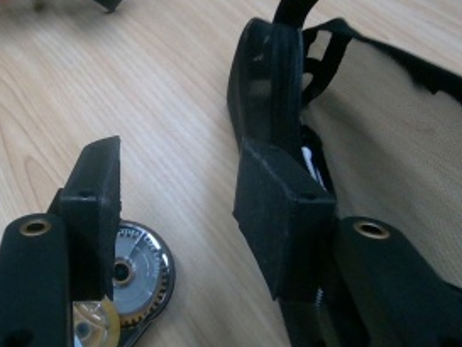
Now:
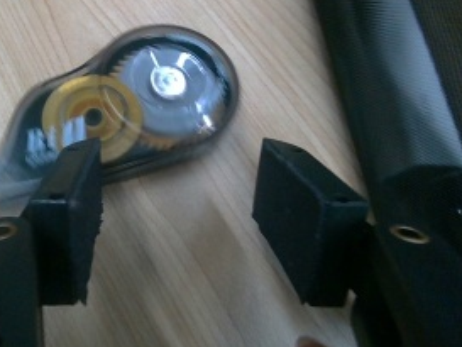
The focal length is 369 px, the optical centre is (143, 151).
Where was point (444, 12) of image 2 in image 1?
[355, 170]
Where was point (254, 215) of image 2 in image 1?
on the gripper
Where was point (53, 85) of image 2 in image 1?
hidden
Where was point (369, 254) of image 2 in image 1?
on the gripper
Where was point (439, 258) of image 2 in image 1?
on the gripper
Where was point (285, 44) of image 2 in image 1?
[226, 216]
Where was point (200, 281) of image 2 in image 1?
out of view
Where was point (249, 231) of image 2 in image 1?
out of view
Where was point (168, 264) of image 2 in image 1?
out of view
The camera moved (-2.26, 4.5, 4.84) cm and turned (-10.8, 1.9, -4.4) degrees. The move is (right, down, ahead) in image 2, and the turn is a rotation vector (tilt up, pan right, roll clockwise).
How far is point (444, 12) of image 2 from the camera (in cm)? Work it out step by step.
Match in image 1: (355, 170)
Lens distortion: small
Corrected for the turn = (355, 170) rotated by (10.8, -1.9, 4.4) degrees = (340, 116)
Shift in x = 340 - 444 = -104 px
Pixels from centre = 340 - 143 = 197 px
Depth = (focal length × move right - pixels from centre × move ahead) / shift = (369 × (-2.26) - 197 × 4.84) / (-104) = (-833.94 - 953.48) / (-104) = -1787.42 / (-104) = 17.2 cm
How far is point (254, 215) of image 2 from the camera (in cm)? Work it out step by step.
Match in image 1: it moves with the camera, so can't triangulate
Depth by eye ≈ 11.9 cm
